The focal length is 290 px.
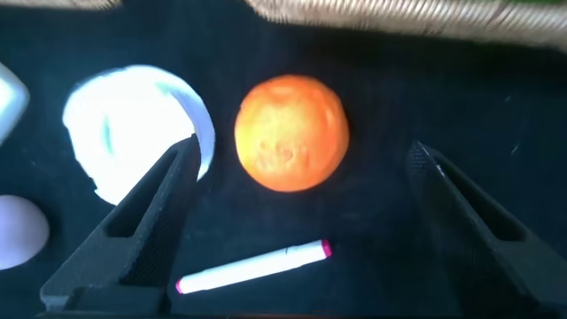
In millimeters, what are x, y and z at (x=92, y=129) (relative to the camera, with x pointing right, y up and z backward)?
(-138, 24, -209)

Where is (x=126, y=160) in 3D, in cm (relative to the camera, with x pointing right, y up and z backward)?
(-11.7, 0.1, -21.5)

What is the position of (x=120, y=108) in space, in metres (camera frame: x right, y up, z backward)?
(-0.110, 0.037, -0.195)

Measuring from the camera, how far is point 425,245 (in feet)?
0.783

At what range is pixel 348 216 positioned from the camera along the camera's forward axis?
23.9 centimetres

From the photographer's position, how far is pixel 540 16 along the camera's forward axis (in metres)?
0.122

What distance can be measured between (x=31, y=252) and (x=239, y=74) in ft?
0.844

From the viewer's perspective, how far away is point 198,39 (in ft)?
0.685

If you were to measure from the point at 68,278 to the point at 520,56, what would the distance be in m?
0.257

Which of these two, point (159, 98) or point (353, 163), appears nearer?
point (159, 98)

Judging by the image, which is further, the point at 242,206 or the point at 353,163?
the point at 242,206

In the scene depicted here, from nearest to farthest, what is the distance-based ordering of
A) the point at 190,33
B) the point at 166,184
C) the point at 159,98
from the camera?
the point at 166,184 → the point at 159,98 → the point at 190,33

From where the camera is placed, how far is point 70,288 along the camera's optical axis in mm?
62

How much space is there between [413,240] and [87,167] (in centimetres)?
26.7

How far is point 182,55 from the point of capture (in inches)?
8.43

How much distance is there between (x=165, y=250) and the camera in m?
0.086

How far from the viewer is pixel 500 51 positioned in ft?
0.614

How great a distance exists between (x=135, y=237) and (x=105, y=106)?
0.520 ft

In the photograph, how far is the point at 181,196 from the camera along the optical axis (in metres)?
0.099

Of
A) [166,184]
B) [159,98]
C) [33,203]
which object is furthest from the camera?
[33,203]

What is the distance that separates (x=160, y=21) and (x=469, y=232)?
226mm

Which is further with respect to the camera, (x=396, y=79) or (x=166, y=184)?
(x=396, y=79)

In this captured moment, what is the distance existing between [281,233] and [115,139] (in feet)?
0.495
